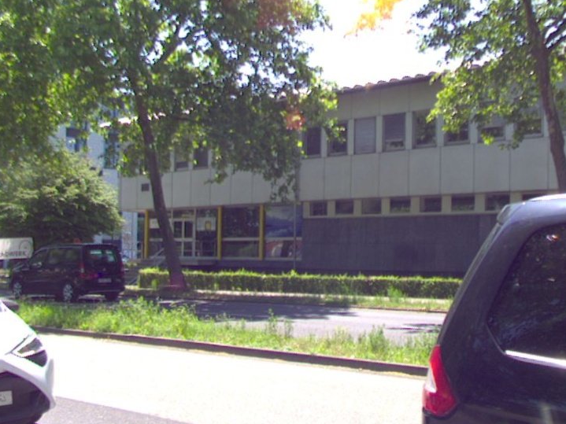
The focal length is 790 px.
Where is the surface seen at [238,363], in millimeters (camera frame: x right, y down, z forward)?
(-612, 2075, 11051)

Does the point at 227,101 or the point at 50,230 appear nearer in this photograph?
the point at 227,101

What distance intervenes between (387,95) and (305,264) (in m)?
8.50

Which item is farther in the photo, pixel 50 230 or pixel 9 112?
pixel 50 230

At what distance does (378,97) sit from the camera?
33.7m

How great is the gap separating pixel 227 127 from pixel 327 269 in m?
12.8

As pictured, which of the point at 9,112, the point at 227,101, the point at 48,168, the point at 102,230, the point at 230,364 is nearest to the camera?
the point at 230,364

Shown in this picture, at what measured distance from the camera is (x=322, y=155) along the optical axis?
116 feet

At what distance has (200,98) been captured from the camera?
84.8 ft

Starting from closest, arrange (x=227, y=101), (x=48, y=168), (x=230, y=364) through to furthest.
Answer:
(x=230, y=364) < (x=227, y=101) < (x=48, y=168)

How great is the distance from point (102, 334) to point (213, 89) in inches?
494

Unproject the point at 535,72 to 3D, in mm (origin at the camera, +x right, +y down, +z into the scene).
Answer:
(6441, -3440, 19948)

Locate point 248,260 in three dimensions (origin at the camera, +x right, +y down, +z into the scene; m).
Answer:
(-1.71, 2.39, 39.69)

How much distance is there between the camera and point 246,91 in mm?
24898

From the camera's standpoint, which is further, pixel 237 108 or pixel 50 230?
pixel 50 230

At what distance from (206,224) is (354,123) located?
11085 mm

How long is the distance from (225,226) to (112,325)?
26875mm

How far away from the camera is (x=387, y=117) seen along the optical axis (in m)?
33.3

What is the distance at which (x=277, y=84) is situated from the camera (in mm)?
27939

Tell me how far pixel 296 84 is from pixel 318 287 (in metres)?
7.34

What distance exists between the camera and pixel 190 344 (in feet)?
40.5

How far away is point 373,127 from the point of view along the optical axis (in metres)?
33.7

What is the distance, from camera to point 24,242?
48.9m
